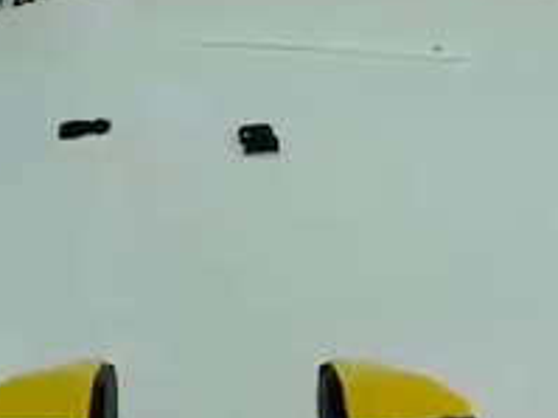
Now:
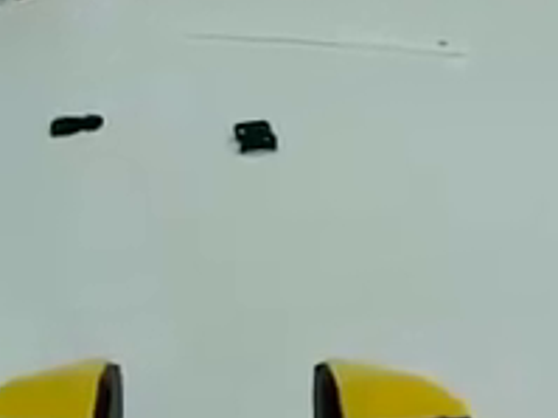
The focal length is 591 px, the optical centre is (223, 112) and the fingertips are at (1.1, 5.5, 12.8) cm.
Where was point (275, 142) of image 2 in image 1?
[278, 144]
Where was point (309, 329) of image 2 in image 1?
[309, 331]
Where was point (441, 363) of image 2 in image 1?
[444, 364]
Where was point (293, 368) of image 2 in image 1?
[293, 371]
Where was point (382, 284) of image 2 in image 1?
[380, 279]
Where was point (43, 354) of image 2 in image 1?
[39, 355]
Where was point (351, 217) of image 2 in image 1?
[351, 216]
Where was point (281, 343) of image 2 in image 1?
[281, 346]
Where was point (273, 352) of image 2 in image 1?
[274, 354]
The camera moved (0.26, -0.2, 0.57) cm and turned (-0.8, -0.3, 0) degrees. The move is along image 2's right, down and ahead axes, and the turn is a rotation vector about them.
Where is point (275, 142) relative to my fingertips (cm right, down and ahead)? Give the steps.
In image 1: (278, 144)
Lens distortion: small
Without the rotation = (278, 144) rotated by (0.8, 0.3, 0) degrees = (281, 136)
Shift in x = 281 − 275 = 6 px, too small to triangulate
Estimated depth ≈ 30.8 cm
Right of the camera = (x − centre x) × depth ÷ focal length = (275 − 223) × 30.8 ÷ 591 = 2.7 cm
Down from the camera = (y − centre y) × depth ÷ focal length = (142 − 112) × 30.8 ÷ 591 = 1.6 cm
From the fingertips = (right, down, depth) − fingertips = (2.7, 1.6, 30.8) − (1.1, 5.5, 12.8) = (1.6, -3.9, 18.0) cm
Would closing now pinch that exact spot? no
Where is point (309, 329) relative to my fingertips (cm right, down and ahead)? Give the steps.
In image 1: (309, 331)
Lens distortion: too large to triangulate
Estimated depth ≈ 18.1 cm
Right of the camera ≈ 2.8 cm
Down from the camera ≈ 7.1 cm
From the fingertips = (right, down, depth) − fingertips = (2.8, 7.1, 18.1) − (1.1, 5.5, 12.8) = (1.7, 1.6, 5.3) cm
Would closing now pinch that exact spot? no
